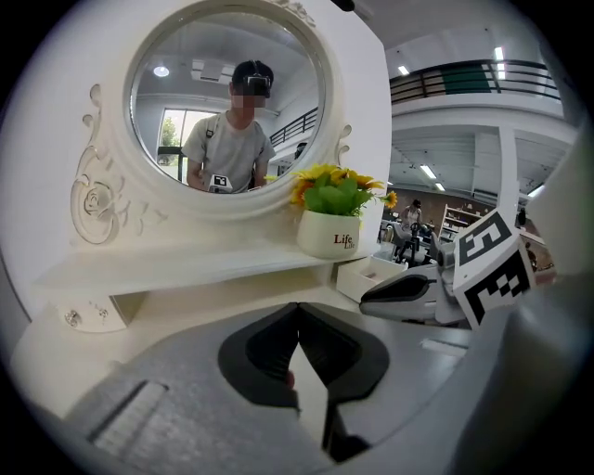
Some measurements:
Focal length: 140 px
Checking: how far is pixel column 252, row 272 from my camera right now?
191 millimeters.
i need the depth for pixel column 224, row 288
263 millimeters.
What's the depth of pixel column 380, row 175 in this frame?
516 millimeters.
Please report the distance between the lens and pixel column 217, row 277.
165 millimeters.
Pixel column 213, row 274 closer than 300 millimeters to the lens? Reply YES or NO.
YES.
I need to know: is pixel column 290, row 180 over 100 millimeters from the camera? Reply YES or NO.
YES.
